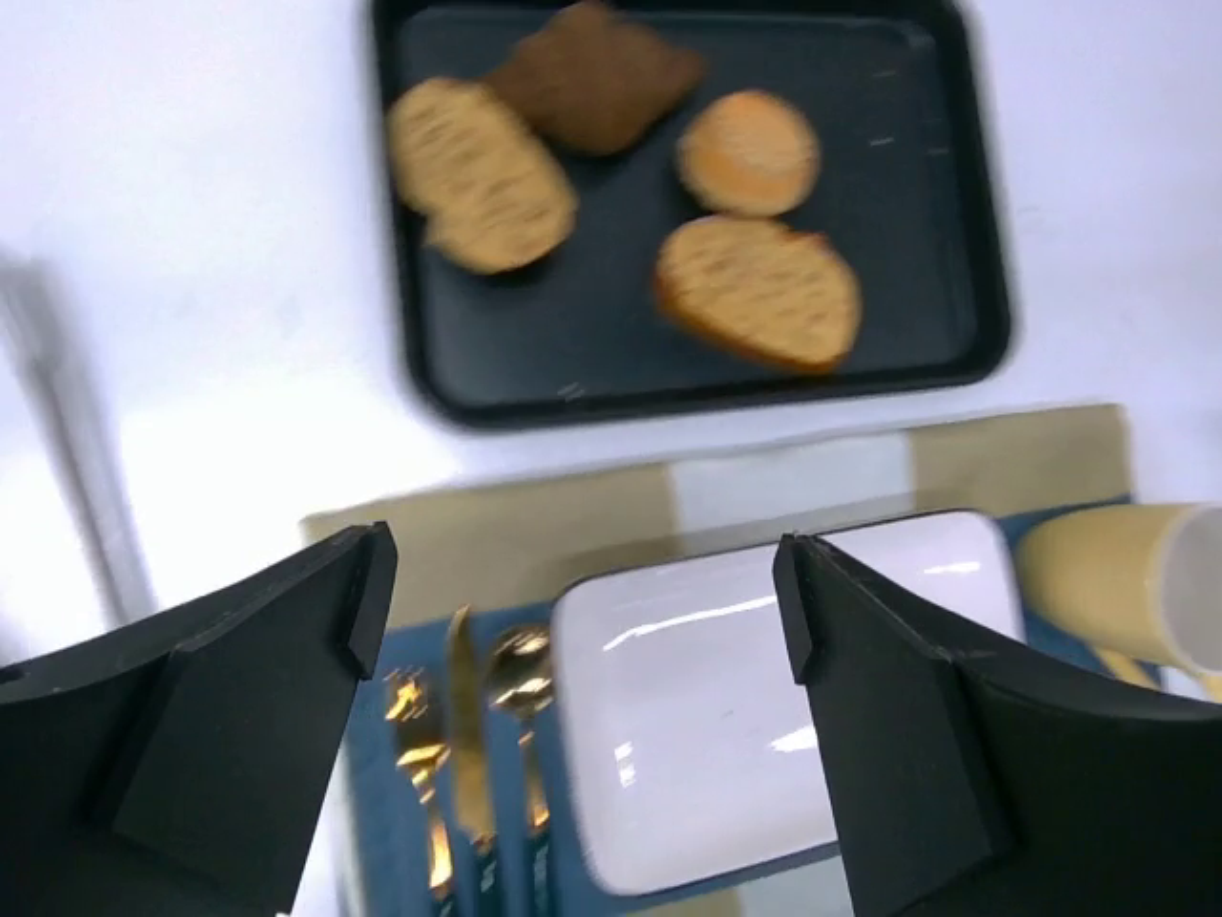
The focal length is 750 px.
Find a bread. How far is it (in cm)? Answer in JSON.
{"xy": [766, 291], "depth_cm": 39.1}
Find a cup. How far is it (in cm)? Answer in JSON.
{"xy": [1127, 577], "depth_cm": 35.2}
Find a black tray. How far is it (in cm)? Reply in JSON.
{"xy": [554, 342], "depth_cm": 38.6}
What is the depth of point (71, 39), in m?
0.34
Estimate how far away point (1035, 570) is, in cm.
41.8
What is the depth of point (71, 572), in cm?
33.1
